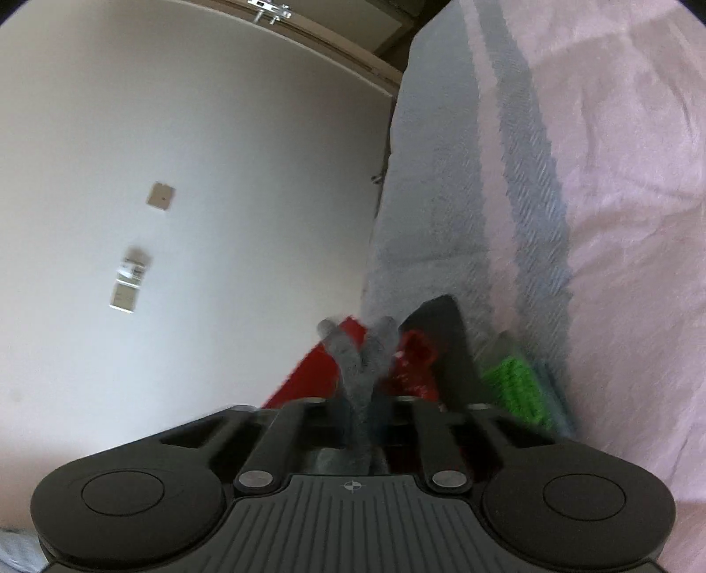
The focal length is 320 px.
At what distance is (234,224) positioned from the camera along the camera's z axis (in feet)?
3.998

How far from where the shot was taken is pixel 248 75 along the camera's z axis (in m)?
1.222

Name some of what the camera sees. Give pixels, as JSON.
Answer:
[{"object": "bright green garment", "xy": [516, 379]}, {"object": "pink blanket", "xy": [618, 176]}, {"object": "black garment", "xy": [446, 340]}]

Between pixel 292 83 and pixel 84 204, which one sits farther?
pixel 292 83

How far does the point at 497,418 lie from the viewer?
80 mm

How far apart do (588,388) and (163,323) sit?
1.204 m

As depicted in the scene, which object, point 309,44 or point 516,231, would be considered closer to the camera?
point 516,231

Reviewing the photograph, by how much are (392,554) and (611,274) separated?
24.0cm

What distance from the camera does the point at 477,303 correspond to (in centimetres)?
28.1

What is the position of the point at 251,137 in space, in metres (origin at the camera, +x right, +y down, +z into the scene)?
(-0.413, -0.736, 1.251)

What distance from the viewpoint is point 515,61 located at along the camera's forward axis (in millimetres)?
272

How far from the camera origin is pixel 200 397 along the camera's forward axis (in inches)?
44.00

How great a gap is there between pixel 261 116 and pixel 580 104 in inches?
55.07

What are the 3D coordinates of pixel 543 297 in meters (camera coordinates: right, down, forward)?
(0.155, -0.007, 0.226)

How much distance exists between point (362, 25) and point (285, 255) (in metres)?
2.066

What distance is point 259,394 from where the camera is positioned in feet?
4.118

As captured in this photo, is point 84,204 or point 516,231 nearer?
point 516,231

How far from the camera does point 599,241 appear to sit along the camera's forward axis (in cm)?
19.1
